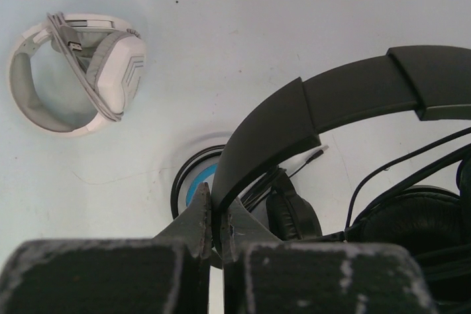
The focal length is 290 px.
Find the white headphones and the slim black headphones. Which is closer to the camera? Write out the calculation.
White headphones: at (95, 38), depth: about 38.7 cm
Slim black headphones: at (436, 80), depth: about 7.6 cm
Comparison: 7.6 < 38.7
Answer: slim black headphones
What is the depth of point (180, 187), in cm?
42.4
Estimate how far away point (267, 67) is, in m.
0.486
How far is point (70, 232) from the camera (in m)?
0.440
